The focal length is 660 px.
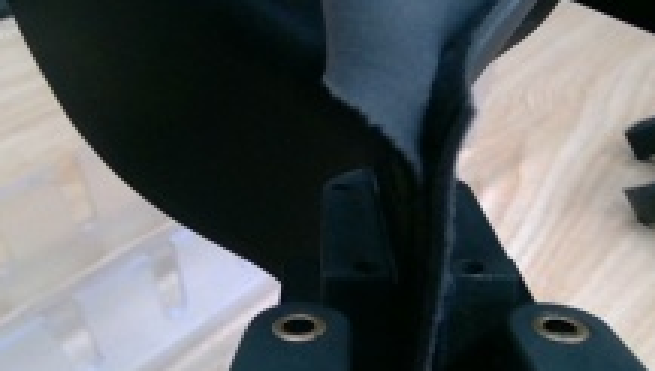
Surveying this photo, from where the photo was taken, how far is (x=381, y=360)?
83 millimetres

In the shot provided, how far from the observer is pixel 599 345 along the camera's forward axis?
0.071 m

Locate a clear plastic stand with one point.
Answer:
(64,291)

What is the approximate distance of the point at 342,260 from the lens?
85 millimetres

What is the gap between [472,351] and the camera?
8.3 cm

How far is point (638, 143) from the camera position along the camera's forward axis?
472 millimetres

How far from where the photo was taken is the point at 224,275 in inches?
14.43

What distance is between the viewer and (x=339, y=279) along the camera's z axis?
0.265ft

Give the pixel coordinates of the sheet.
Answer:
(182, 52)

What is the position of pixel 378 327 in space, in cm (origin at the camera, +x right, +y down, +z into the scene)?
(0.6, 1.8, 8.2)

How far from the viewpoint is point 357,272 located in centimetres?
8.1
